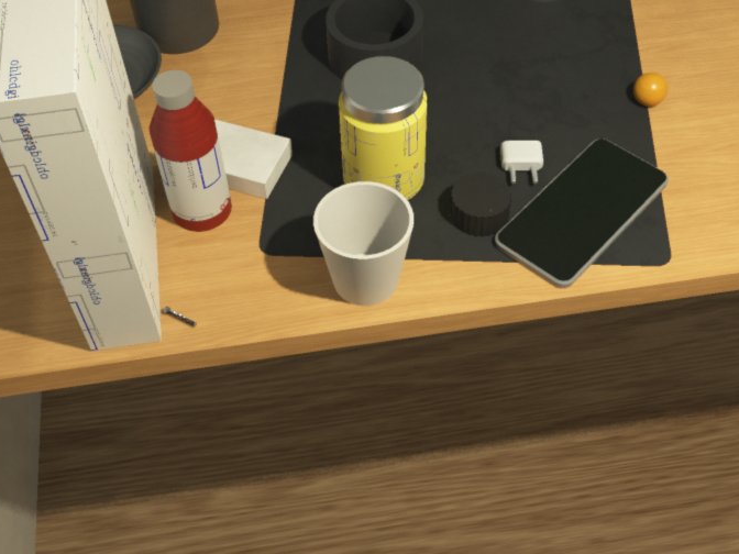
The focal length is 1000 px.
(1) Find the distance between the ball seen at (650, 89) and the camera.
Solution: 916 mm.
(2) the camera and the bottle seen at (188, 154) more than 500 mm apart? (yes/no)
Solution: Yes.
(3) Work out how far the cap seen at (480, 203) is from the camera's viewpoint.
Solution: 839 mm.
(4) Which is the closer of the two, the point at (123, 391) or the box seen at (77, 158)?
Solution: The box seen at (77, 158).
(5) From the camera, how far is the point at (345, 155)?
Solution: 843 mm.
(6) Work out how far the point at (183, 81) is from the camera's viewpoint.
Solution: 760 mm.
